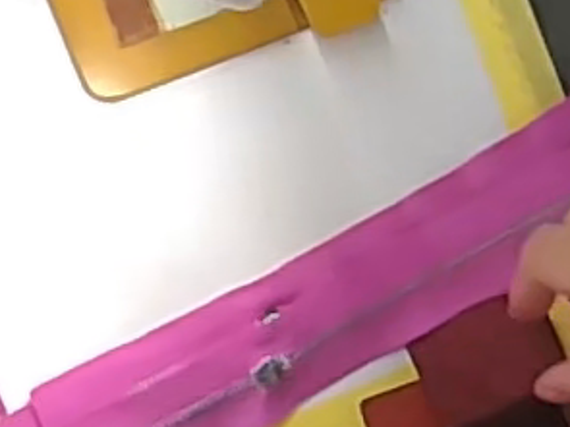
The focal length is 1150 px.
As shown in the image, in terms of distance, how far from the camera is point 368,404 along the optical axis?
0.389m

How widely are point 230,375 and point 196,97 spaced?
9.3 cm

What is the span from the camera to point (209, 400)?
1.213 feet

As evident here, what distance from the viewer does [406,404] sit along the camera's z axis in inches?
15.43

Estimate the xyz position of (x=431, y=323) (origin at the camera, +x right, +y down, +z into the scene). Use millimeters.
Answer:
(49, 37, 391)

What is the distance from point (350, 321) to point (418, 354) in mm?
28

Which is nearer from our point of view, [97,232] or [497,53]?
[97,232]

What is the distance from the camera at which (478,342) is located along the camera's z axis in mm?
394

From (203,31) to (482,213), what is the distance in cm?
11.3

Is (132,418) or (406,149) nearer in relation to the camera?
(132,418)

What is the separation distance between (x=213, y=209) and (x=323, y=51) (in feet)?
0.215

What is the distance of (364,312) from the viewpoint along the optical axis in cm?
38.6

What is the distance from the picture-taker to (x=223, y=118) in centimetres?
38.5

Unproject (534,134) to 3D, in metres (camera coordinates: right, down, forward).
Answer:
(0.086, -0.027, 0.409)

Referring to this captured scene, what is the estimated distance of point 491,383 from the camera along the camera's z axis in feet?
1.296

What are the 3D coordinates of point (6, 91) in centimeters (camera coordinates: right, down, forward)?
(-9.0, -3.9, 36.7)

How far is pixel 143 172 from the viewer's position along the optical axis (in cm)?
37.8

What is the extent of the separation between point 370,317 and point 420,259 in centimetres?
2.6

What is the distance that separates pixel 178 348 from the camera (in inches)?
14.55

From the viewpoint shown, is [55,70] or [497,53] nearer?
[55,70]

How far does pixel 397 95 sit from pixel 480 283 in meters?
0.070
